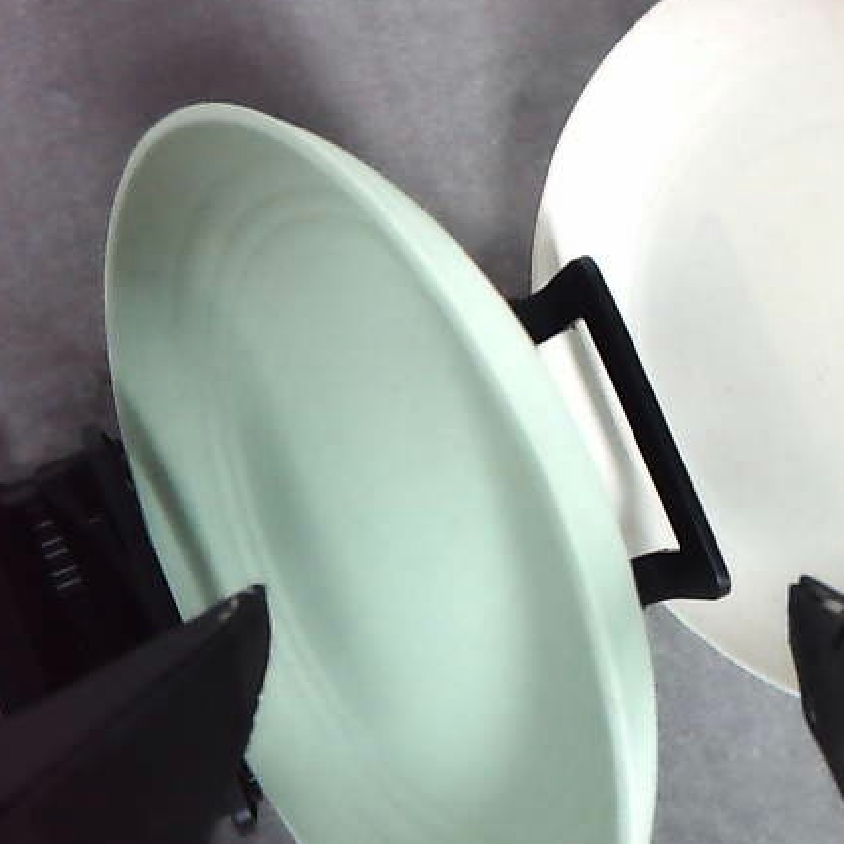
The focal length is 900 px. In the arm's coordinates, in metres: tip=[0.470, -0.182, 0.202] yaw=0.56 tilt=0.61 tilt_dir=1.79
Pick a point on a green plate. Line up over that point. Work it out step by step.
Green plate: pixel (350, 433)
Where the gripper would land: (461, 616)
Gap right in the image ≈ -0.026 m
Gap up in the image ≈ 0.043 m
Image right, in the arm's axes = (cos(yaw), sin(yaw)) = (cos(0.56), sin(0.56)) = (0.847, 0.531)
Image up, in the arm's axes = (-sin(yaw), cos(yaw)) = (-0.531, 0.847)
Move = gap right * image right + gap up * image up = -0.026 * (0.847, 0.531) + 0.043 * (-0.531, 0.847) = (-0.045, 0.023) m
Target = tip + move = (0.470, -0.182) + (-0.045, 0.023) = (0.425, -0.159) m
Length of the move = sqrt((-0.045)^2 + 0.023^2) = 0.051 m
Lined up before moving (within 0.02 m)? 0.051 >= 0.02, so no
